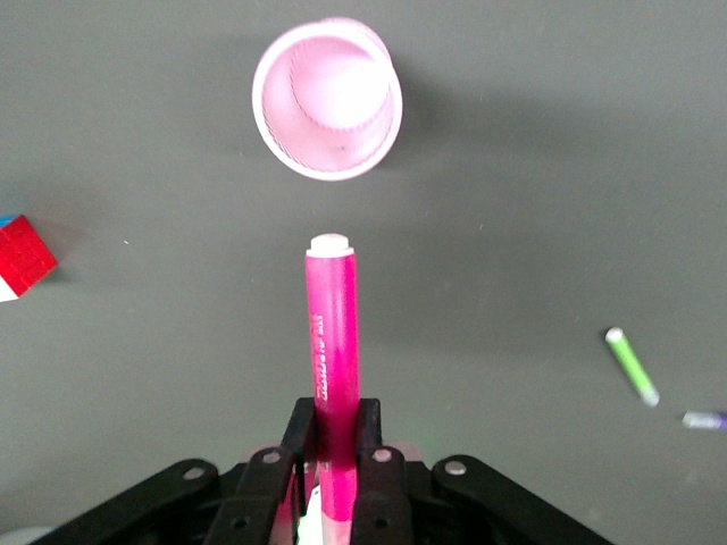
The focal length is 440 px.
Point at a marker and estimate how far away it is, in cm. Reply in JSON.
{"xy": [329, 258], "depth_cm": 13.4}
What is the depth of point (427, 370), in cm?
52.0
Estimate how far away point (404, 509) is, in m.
0.091
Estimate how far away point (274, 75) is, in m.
0.282
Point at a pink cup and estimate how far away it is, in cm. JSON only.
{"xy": [326, 91], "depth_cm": 34.7}
